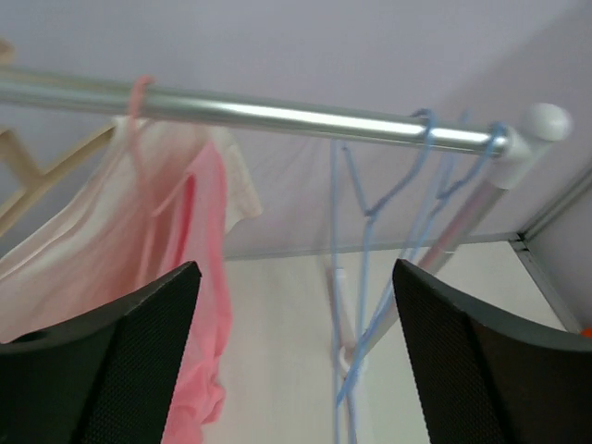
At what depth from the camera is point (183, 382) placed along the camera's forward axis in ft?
1.716

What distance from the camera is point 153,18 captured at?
0.385 meters

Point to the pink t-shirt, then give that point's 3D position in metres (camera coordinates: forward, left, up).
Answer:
(208,208), at (0.451, 0.113, 0.020)

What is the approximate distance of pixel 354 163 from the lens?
618mm

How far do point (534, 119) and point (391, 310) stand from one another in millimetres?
299

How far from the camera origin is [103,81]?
0.655 feet

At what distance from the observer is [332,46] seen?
17.72 inches

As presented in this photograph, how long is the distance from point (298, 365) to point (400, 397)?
0.621 ft

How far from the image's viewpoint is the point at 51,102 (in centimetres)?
19.7

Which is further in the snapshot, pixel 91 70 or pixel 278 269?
pixel 278 269

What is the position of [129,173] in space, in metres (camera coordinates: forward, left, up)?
(0.368, 0.173, 0.053)

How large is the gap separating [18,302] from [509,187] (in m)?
0.405

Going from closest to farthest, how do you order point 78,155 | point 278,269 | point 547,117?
point 547,117 → point 78,155 → point 278,269

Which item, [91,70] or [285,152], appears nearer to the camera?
[91,70]

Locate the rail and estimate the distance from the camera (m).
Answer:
(277, 115), 0.209 m

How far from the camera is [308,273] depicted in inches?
30.17

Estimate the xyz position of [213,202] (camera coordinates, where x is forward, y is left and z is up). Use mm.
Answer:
(475, 113, 30)

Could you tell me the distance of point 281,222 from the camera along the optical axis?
703 millimetres

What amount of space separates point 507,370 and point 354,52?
0.466 m
